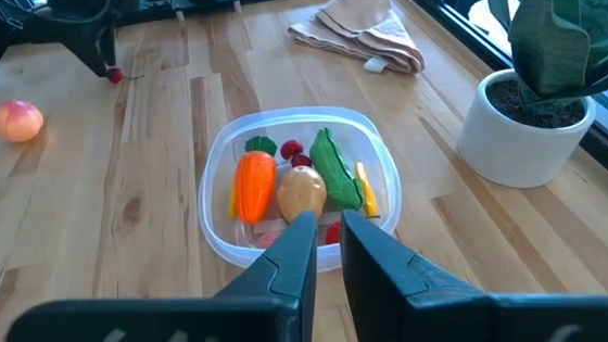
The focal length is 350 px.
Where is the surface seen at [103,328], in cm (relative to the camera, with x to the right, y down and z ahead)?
(-2.0, 1.6, 3.5)

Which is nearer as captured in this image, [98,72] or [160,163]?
[160,163]

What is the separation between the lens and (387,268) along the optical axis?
0.070 meters

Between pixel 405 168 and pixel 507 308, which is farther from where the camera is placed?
pixel 405 168

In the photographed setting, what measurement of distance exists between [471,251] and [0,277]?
43.4cm

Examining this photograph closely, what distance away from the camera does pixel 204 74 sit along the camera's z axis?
1.774 ft

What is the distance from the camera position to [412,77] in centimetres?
50.8

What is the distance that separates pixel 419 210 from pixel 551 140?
0.129 meters

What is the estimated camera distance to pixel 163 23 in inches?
26.28

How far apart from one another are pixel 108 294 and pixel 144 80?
348 millimetres

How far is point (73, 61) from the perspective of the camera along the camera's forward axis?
0.586m

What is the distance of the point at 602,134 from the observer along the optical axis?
0.387m

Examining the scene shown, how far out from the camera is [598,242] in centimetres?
31.9

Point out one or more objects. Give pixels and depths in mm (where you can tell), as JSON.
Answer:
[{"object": "green pod", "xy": [332, 169], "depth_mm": 352}, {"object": "carrot", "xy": [254, 181], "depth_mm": 347}, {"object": "clear tupperware", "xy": [298, 190]}]

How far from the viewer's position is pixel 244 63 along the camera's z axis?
55.8cm

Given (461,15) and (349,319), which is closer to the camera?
(349,319)

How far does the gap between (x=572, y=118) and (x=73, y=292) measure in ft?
1.572

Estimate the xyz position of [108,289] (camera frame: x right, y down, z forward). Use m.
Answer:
(-0.175, 0.105, 0.309)
